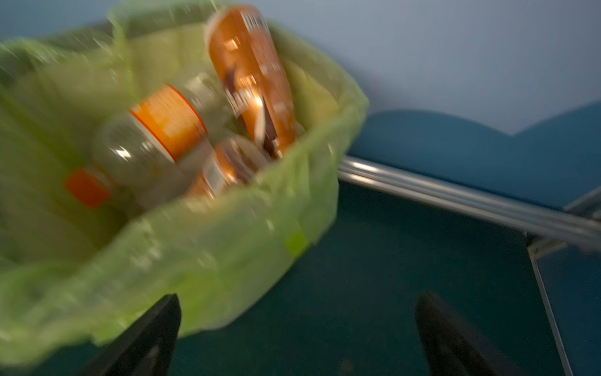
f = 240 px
Query: Is the surface at (58, 22) further away from the camera than the surface at (538, 99)? Format: JSON
Result: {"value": true}
Query: What's the distance between the surface at (304, 31) and the surface at (466, 357)? Measure in centimetres. A rough figure will do. Format: JSON
Result: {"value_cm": 34}
Query: The surface at (304, 31) is how far from the camera? Measure in centimetres. A rough figure will do. Format: JSON
Result: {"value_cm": 31}
Query: between the surface at (466, 357) and the surface at (242, 73) which is further from camera
Format: JSON
Result: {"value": "surface at (242, 73)"}
Query: depth from camera for the surface at (494, 110)
Measure in centimetres. A rough figure will do. Format: JSON
Result: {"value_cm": 32}
